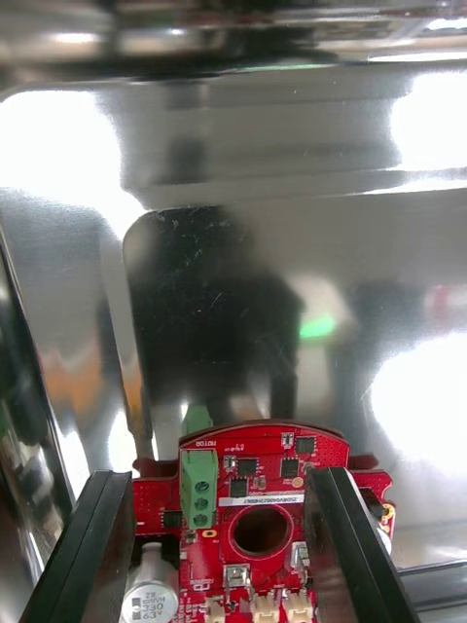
Prompt: Looking at this photo, what's the depth of the spot at pixel 292,221? Give it in mm. No need to be exact.
Response: 99 millimetres

Prompt: distance camera the spot at pixel 129,99
Give it in mm. No need to be exact.
Response: 86 millimetres

Prompt: Say the depth of the spot at pixel 346,240. Give it in mm. No need to be exact.
Response: 103 millimetres

Prompt: Roughly how far is the spot at pixel 233,327 from the spot at pixel 292,221 in the actual scene? Give it in mm. No need to be exact.
Response: 33 millimetres

Prompt: I'm wondering how far the spot at pixel 346,240 is from the spot at pixel 269,336. Give it in mm. No need to be exact.
Response: 34 millimetres

